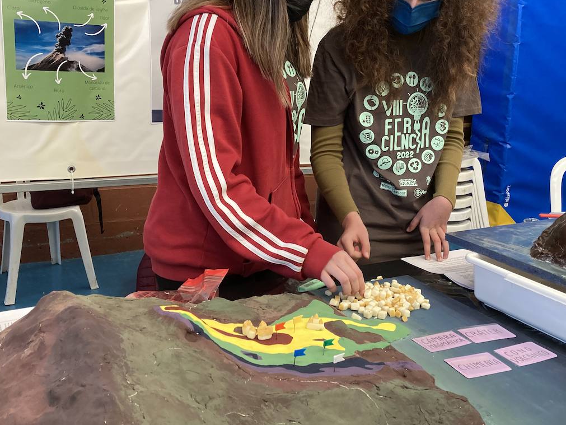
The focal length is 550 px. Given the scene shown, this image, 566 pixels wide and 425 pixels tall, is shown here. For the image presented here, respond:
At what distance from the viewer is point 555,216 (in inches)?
57.4

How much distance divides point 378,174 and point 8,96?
1.66 metres

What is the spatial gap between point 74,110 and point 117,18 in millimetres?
451

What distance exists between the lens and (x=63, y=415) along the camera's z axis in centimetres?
62

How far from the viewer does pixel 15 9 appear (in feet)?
7.44

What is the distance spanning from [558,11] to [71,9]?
8.96 ft

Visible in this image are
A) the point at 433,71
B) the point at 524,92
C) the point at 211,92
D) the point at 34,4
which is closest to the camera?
the point at 211,92

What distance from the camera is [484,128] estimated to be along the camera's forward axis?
351cm

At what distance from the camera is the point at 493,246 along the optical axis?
1175 millimetres

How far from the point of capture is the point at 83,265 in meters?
3.29

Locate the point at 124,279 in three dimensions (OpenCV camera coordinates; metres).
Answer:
(-0.89, 0.37, 3.12)

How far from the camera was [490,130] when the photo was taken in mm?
3467

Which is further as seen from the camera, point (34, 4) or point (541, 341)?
point (34, 4)

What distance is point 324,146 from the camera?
156cm

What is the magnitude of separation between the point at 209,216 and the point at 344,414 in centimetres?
56

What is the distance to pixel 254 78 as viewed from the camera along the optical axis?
1.19 m

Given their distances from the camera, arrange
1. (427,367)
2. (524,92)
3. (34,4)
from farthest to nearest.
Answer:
1. (524,92)
2. (34,4)
3. (427,367)

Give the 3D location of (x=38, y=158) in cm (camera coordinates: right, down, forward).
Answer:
(-107, -24, 245)

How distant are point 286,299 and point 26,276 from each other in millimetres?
2479

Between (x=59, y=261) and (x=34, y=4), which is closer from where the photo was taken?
(x=34, y=4)

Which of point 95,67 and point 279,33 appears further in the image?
point 95,67

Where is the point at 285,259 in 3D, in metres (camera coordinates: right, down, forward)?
(0.01, 0.10, 1.13)

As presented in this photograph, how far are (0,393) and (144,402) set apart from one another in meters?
0.23
